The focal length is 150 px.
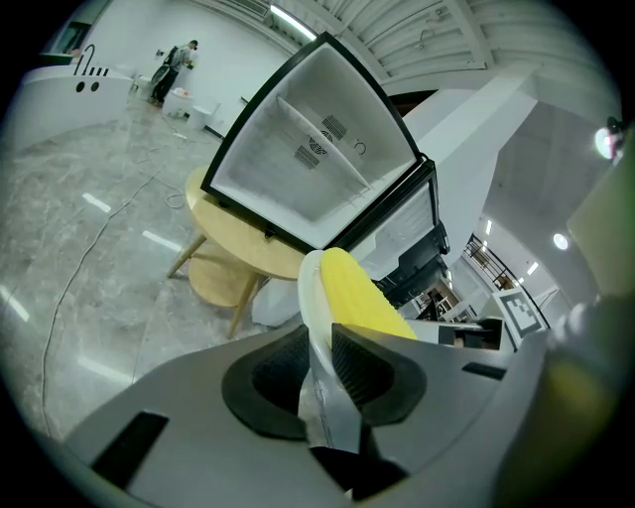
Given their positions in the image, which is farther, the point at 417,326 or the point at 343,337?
the point at 417,326

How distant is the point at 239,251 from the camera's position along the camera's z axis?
0.315 metres

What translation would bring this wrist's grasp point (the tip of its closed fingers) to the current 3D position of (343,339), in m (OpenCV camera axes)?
(0.007, 0.000, -0.025)

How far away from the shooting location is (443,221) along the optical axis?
775 millimetres

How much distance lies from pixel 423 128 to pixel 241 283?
4.188 ft

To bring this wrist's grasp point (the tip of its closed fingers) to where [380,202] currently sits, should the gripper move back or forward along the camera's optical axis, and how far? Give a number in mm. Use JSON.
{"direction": "forward", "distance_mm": 302}

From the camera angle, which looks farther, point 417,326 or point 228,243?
point 228,243

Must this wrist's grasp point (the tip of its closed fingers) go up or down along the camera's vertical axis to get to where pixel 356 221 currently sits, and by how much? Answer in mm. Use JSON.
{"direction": "up", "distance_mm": 151}

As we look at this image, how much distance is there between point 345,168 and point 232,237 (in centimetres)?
42.9

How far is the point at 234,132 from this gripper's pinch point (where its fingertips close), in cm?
38.7

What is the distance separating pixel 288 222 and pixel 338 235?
0.167 meters

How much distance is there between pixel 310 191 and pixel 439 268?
178.9 cm

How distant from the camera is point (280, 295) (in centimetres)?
81.9

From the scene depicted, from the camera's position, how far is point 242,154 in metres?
0.362

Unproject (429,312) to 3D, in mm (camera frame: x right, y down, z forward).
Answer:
(1239, 668, 1411)

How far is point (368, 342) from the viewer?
0.068 meters

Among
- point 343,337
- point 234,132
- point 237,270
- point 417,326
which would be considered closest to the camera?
point 343,337

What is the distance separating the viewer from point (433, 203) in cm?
46.2

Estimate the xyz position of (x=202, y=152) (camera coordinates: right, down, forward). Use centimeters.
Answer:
(-179.2, -155.5, 169.7)

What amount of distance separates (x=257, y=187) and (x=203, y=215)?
0.738ft

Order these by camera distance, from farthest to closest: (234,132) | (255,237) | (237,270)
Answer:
(237,270), (255,237), (234,132)

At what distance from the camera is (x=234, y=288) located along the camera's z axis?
2.259 feet

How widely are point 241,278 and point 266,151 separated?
24.77 inches

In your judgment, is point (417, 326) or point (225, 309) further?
point (225, 309)

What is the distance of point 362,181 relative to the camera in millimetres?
427

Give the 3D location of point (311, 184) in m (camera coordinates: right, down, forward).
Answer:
(-0.033, -0.272, 0.556)

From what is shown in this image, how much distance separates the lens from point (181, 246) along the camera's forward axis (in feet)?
2.676
